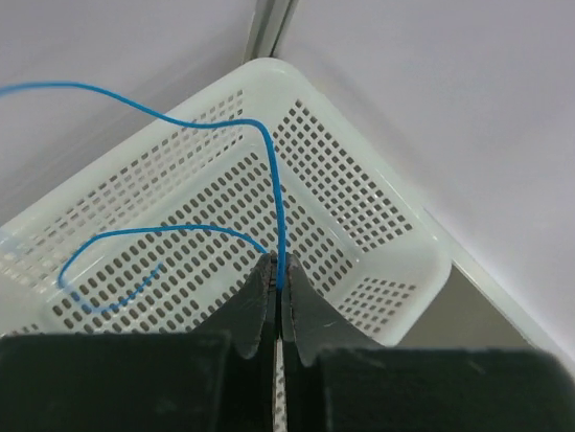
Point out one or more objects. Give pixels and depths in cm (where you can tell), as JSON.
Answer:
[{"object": "thin blue cable", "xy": [191, 124]}, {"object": "basket", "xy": [387, 223], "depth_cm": 39.9}]

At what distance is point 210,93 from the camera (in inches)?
13.74

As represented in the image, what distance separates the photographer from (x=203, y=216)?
0.42 meters

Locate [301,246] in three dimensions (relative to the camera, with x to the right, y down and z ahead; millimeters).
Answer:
(15, 33, 444)

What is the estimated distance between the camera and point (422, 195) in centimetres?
50.1

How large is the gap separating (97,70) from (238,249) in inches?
8.27

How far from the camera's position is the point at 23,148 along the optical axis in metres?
0.31

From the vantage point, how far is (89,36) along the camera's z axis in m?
0.27

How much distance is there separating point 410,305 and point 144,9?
315 mm

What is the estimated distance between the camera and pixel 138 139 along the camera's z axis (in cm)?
32.2

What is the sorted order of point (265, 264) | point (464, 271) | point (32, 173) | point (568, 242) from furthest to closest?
1. point (464, 271)
2. point (568, 242)
3. point (32, 173)
4. point (265, 264)

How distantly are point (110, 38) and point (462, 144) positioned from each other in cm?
33.1

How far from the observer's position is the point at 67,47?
0.855 ft

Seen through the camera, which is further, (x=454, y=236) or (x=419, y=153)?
(x=454, y=236)

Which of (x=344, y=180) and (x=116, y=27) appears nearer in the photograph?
(x=116, y=27)

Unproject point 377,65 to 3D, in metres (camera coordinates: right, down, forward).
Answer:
(0.092, -0.153, 0.414)

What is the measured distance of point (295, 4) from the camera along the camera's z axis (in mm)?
429

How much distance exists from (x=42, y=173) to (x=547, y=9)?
41.4cm
